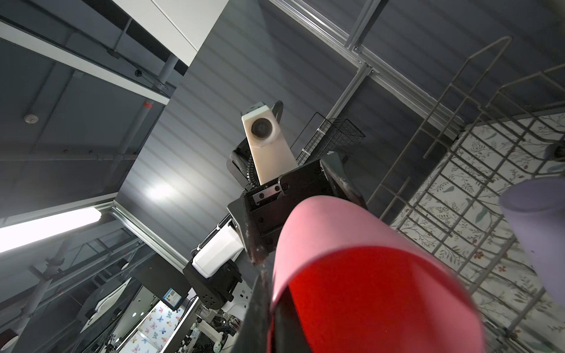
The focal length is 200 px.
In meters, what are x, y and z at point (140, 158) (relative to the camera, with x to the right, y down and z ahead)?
(-0.554, -0.056, 0.825)

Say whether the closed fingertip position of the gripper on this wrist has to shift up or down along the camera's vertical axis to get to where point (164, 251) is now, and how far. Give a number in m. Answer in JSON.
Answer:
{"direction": "down", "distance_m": 0.252}

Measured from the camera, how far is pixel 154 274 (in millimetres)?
865

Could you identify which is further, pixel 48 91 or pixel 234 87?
pixel 48 91

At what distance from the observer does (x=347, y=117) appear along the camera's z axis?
0.745 meters

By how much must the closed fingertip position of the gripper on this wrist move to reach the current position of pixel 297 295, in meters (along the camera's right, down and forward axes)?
(0.013, 0.016, 0.020)

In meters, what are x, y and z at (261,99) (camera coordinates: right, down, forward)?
(-0.048, -0.267, 0.765)

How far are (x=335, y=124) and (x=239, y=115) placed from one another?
370mm

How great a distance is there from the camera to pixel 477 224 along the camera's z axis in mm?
425

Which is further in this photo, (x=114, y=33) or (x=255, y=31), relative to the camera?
(x=114, y=33)

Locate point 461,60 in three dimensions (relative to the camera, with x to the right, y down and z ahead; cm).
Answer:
(47.5, -26.5, 49.9)

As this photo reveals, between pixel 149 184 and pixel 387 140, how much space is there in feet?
3.177

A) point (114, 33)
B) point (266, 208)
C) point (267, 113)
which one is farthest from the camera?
point (114, 33)

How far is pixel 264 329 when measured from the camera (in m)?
0.062

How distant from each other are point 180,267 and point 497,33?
112.7 centimetres

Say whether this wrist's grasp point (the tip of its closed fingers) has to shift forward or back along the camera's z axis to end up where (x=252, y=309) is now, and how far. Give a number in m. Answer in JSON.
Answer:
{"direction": "back", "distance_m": 0.026}

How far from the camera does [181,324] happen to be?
2.944ft

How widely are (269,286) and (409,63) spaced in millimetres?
777

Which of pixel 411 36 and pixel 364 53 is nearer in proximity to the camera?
pixel 411 36

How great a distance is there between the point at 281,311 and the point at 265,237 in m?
0.146

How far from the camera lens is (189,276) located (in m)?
0.446

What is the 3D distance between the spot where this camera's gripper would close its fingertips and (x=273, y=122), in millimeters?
141

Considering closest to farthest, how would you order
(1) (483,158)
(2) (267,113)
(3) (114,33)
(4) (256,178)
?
(2) (267,113)
(4) (256,178)
(1) (483,158)
(3) (114,33)

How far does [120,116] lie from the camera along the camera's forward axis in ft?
7.700

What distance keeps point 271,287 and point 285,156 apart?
0.573 feet

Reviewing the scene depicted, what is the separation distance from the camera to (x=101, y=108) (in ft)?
7.390

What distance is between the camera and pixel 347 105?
74.1cm
